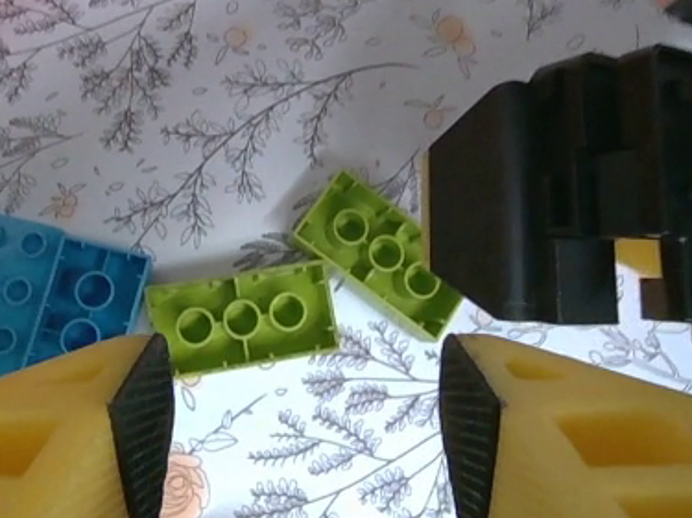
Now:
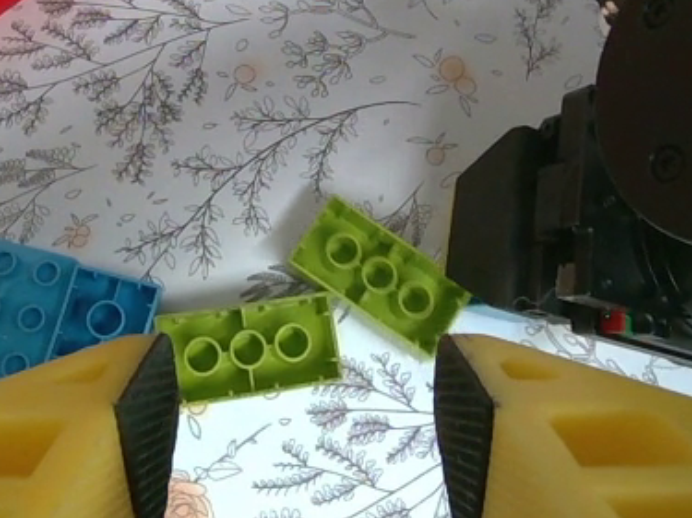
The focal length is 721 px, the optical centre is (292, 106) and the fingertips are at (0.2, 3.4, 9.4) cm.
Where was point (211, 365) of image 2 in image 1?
[204, 336]
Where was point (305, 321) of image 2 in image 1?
[300, 290]
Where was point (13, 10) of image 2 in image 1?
out of view
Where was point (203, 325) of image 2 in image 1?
[196, 295]
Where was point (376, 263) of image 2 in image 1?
[383, 241]
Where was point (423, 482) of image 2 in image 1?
[422, 450]
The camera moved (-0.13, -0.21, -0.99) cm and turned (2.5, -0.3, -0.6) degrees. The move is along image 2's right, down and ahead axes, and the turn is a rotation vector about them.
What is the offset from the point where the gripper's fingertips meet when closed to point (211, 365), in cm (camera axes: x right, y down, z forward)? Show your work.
Match in image 1: (204, 336)
Lens distortion: small
Corrected for the turn = (204, 336) rotated by (-2.5, 0.3, 0.6) degrees = (204, 370)
Disparity in x = 204 − 211 = -7 px, too small to triangulate
Estimated depth ≈ 25.4 cm
Right of the camera = (x − centre x) × depth / focal length = (211 − 292) × 25.4 / 721 = -2.9 cm
Down from the camera = (y − centre y) × depth / focal length = (365 − 106) × 25.4 / 721 = 9.1 cm
From the fingertips = (right, down, depth) − fingertips = (-2.9, 9.1, 25.4) − (0.2, 3.4, 9.4) = (-3.1, 5.7, 16.0) cm
Between the fingers? no
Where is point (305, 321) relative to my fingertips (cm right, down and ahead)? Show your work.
Match in image 1: (300, 290)
Lens distortion: small
Corrected for the turn = (300, 290) rotated by (-2.5, 0.3, 0.6) degrees = (302, 324)
Disparity in x = 302 − 305 = -3 px, too small to triangulate
Estimated depth ≈ 26.3 cm
Right of the camera = (x − centre x) × depth / focal length = (305 − 292) × 26.3 / 721 = 0.5 cm
Down from the camera = (y − centre y) × depth / focal length = (321 − 106) × 26.3 / 721 = 7.8 cm
From the fingertips = (right, down, depth) − fingertips = (0.5, 7.8, 26.3) − (0.2, 3.4, 9.4) = (0.3, 4.4, 16.9) cm
Between the fingers? no
